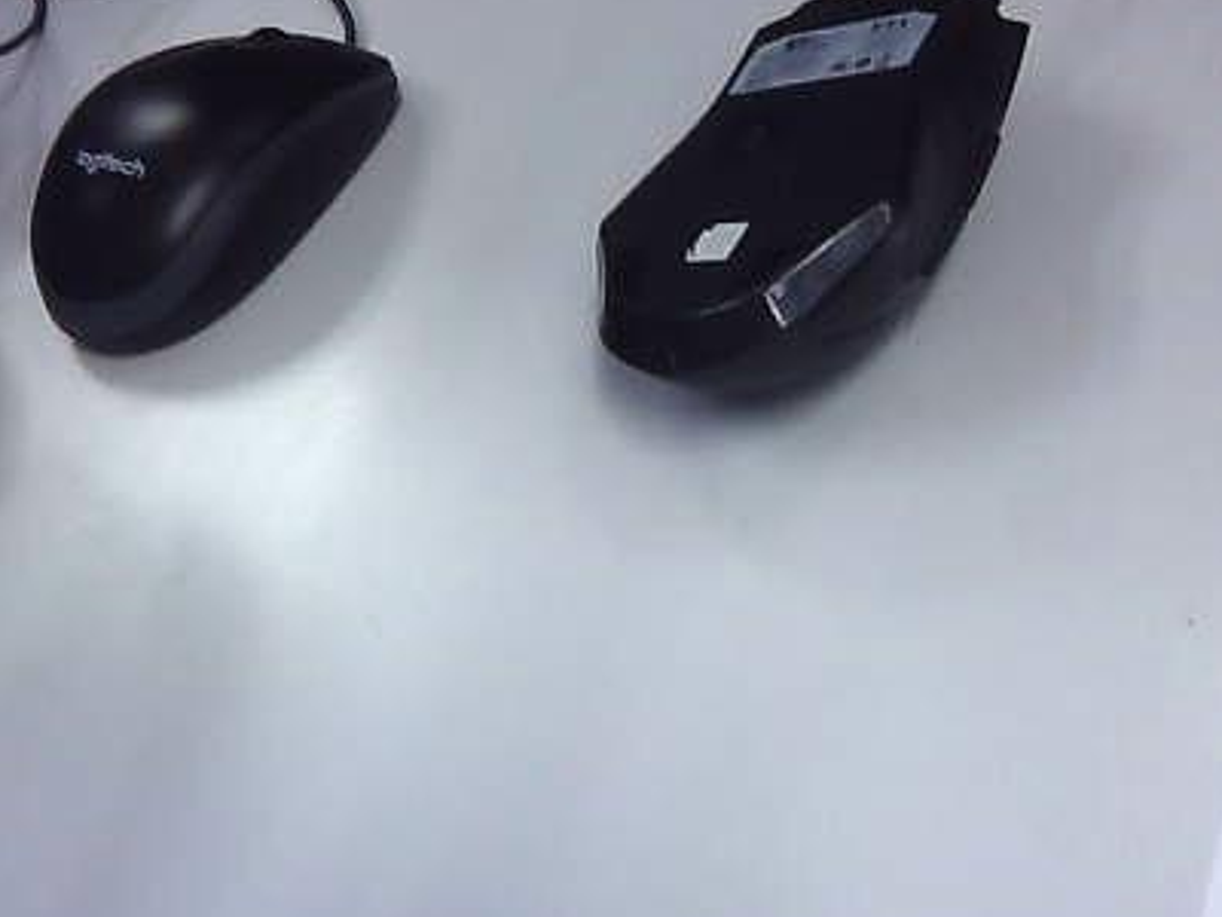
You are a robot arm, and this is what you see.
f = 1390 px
**Question:** What is the maximum extent of the dome-up corded mouse at (206, 178)?
**Answer:** 9.9 cm

**Question:** Would the dome-up corded mouse at (206, 178) go between two walls 8 cm apart? (yes/no)
**Answer:** yes

**Question:** Can you tell how far the dome-up corded mouse at (206, 178) is from the camera?
**Answer:** 31.4 cm

